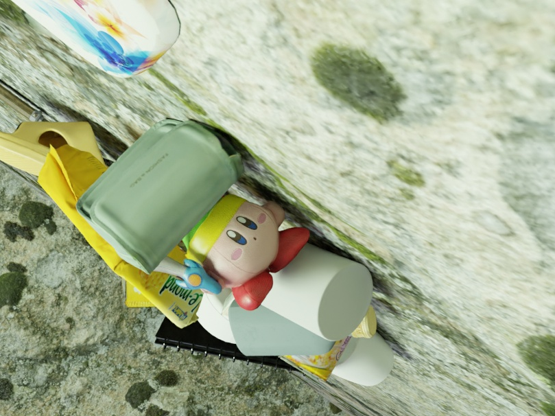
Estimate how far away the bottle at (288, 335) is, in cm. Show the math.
Edge pixels: (229, 321), (337, 341)
Real span: about 12.4 cm
Apparent span = sqrt((337 - 229)^2 + (341 - 321)^2) = 110 px
Focal length: about 630 px
Depth = focal length * real span / apparent span = 630 * 12.4 / 110 = 71.0 cm
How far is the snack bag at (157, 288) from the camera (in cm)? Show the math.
Edge pixels: (50, 149), (195, 322)
Real span: about 25.6 cm
Apparent span = sqrt((195 - 50)^2 + (322 - 149)^2) = 226 px
Depth = focal length * real span / apparent span = 630 * 25.6 / 226 = 71.4 cm
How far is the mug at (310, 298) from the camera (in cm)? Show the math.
Edge pixels: (273, 273), (363, 318)
Real span: about 10.2 cm
Apparent span = sqrt((363 - 273)^2 + (318 - 273)^2) = 101 px
Depth = focal length * real span / apparent span = 630 * 10.2 / 101 = 63.6 cm
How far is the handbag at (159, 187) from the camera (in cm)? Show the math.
Edge pixels: (214, 132), (109, 243)
Real span: about 13.0 cm
Apparent span = sqrt((214 - 109)^2 + (243 - 132)^2) = 153 px
Depth = focal length * real span / apparent span = 630 * 13.0 / 153 = 53.5 cm
